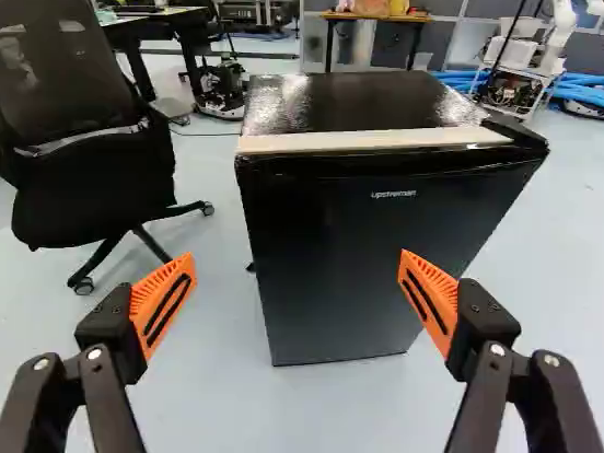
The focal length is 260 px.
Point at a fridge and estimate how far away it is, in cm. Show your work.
Pixel: (374, 208)
Opposite edges: (247, 222), (508, 209)
Size in the image = sqrt((508 - 247)^2 + (222 - 209)^2) = 261 px
Physical size ≈ 44.5 cm
Depth = focal length * physical size / size in the image = 260 * 44.5 / 261 = 44.3 cm
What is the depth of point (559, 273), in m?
1.162
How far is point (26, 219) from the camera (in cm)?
71.5
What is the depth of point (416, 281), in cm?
15.4
